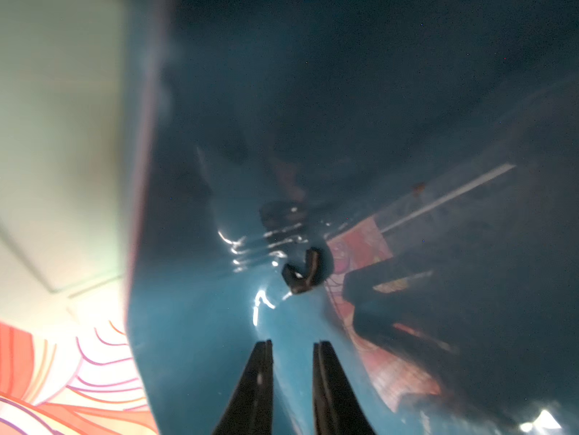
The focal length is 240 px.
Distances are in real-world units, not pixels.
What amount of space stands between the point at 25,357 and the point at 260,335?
0.522m

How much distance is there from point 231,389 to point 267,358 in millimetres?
80

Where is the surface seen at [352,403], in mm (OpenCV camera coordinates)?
(17, 46, 64)

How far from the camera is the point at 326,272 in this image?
4.81 inches

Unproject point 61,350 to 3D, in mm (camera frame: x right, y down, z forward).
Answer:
(-405, 220, 445)

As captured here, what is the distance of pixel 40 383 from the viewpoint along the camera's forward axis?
16.49 inches

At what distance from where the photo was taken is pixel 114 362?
472mm

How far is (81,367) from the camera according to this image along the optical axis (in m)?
0.448

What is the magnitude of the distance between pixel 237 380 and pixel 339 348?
2.43 inches

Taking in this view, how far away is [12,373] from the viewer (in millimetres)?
408

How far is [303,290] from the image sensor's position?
0.437 ft

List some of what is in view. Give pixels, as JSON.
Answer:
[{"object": "box floor", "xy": [195, 339]}]

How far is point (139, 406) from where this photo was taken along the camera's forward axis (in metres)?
0.465

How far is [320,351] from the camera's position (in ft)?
0.273

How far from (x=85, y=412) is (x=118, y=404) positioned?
0.154 ft
